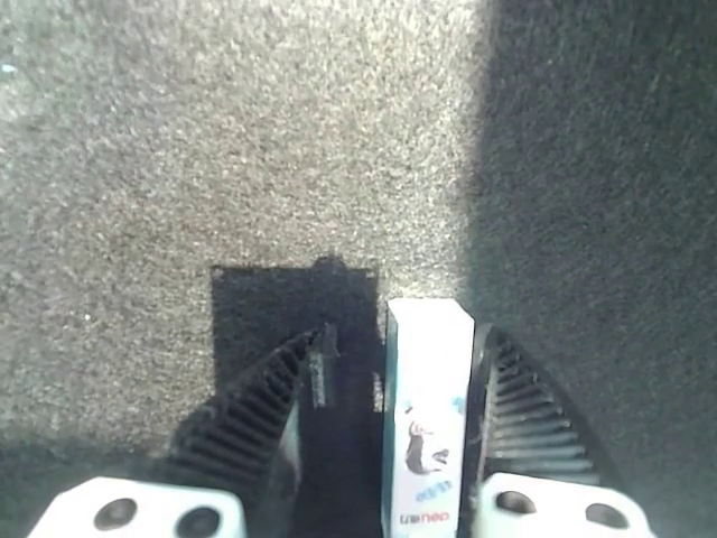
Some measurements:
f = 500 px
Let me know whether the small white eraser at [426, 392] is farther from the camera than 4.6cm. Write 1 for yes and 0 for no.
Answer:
1
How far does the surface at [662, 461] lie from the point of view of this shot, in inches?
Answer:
6.0in
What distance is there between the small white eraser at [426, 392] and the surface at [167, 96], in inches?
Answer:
3.5in
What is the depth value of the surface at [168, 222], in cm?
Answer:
12.2cm
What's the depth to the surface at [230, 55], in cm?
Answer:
11.6cm
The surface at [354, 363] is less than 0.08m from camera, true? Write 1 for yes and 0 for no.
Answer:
0
